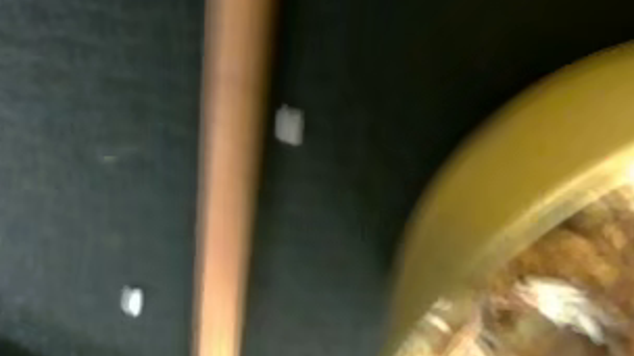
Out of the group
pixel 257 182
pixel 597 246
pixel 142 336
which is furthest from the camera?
pixel 142 336

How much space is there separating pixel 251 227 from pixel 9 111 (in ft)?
0.143

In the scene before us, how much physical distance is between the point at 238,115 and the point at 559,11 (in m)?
0.054

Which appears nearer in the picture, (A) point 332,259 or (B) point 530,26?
(B) point 530,26

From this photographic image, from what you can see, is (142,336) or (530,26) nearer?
(530,26)

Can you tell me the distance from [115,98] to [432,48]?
52 millimetres

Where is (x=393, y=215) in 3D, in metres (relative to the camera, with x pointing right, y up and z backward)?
(0.014, -0.007, -0.123)

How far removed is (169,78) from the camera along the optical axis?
11.1 centimetres

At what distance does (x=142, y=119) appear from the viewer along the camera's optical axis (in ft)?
0.377

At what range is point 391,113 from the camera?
0.113 m

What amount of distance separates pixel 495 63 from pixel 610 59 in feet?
0.060

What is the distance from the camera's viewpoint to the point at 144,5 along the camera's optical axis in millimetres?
105

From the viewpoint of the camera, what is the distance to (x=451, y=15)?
104mm

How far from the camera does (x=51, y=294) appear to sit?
13.4cm

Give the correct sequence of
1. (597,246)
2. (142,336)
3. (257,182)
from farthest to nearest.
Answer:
1. (142,336)
2. (257,182)
3. (597,246)

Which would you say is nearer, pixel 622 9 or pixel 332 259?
pixel 622 9

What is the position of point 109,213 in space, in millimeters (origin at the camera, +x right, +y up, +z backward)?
(-36, -6, -125)

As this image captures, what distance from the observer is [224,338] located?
13.7cm

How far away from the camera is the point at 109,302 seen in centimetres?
13.5

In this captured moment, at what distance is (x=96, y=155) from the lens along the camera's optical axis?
119mm

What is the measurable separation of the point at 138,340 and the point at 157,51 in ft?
0.201

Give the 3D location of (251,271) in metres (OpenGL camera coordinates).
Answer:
(-0.012, -0.018, -0.130)
